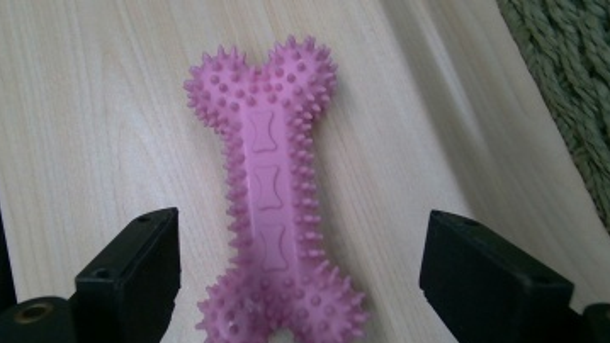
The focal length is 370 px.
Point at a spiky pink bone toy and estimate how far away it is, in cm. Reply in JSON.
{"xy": [284, 289], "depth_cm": 12.2}
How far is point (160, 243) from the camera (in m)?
0.08
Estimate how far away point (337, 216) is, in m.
0.15
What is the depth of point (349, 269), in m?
0.15
